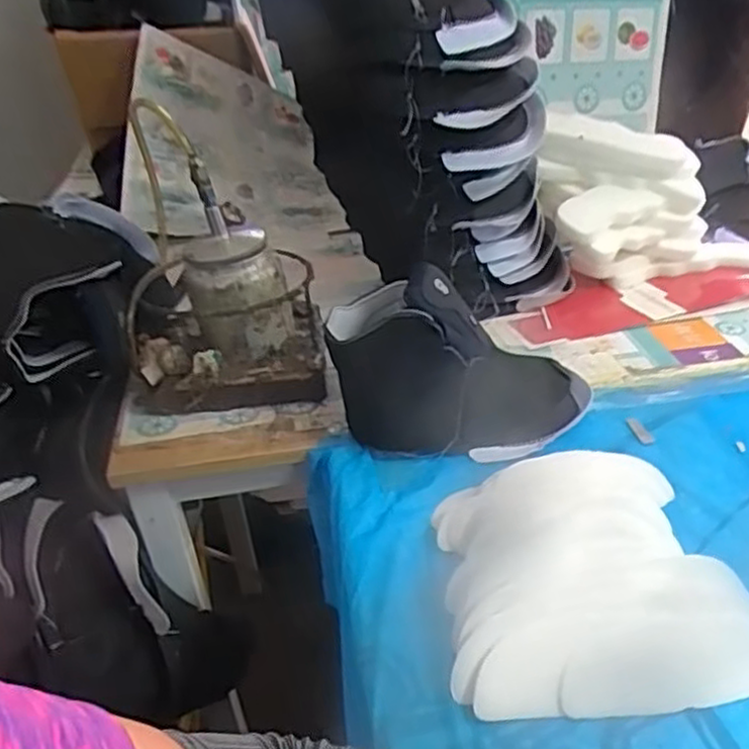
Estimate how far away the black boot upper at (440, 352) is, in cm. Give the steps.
Edges: (340, 391), (591, 391)
Physical size ≈ 25.4 cm
Size in the image = 591 - 340 = 251 px
Focal length ≈ 740 px
Distance from the camera = focal length × physical size / size in the image = 740 × 25.4 / 251 = 74.9 cm
